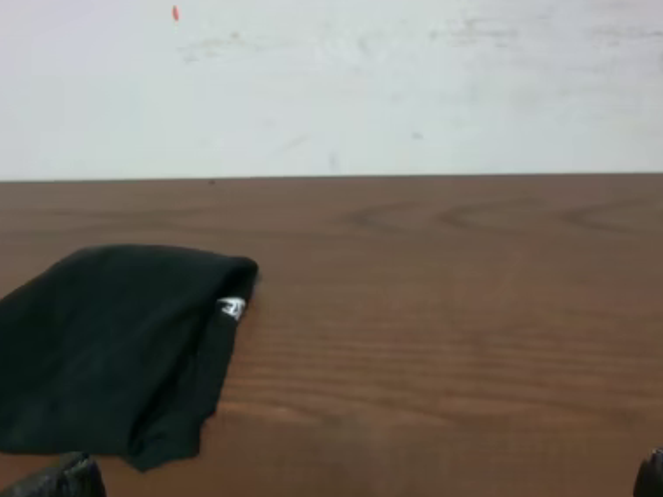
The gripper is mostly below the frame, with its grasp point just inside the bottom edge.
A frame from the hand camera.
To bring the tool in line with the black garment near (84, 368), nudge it left.
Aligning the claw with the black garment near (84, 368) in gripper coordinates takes 16.2 cm to the left and 11.4 cm down.
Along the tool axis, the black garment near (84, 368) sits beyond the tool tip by 19.3 cm.
